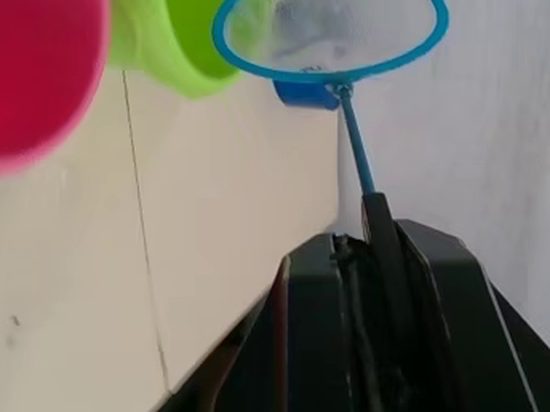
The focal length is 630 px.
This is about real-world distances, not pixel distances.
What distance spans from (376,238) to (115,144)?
31.9 cm

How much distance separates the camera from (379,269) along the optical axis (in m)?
0.077

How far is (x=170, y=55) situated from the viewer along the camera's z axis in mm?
279

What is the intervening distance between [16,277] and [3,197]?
46 millimetres

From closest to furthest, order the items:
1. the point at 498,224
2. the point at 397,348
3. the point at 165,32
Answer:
1. the point at 397,348
2. the point at 165,32
3. the point at 498,224

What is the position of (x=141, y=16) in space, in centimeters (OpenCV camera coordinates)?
(-5.5, -7.8, 26.6)

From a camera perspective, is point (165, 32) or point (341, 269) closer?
point (341, 269)

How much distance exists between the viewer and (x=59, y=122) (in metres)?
0.217

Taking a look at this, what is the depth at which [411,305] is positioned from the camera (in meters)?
0.071

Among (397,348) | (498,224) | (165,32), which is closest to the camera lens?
(397,348)

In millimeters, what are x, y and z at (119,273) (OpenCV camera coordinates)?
(-100, 44, 412)

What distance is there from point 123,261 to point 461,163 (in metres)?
0.420

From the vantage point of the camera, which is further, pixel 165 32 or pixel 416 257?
pixel 165 32

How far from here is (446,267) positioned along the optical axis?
2.81 inches

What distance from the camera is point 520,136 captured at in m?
0.650

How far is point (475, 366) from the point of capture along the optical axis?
6.0 cm

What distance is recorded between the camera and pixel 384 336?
2.75 inches

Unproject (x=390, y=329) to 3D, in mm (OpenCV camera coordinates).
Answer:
(13, 14, 70)

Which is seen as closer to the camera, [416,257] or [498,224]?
[416,257]

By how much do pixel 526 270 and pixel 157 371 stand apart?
439 mm

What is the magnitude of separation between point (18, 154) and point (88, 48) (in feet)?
0.155

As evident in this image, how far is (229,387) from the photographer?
0.064m
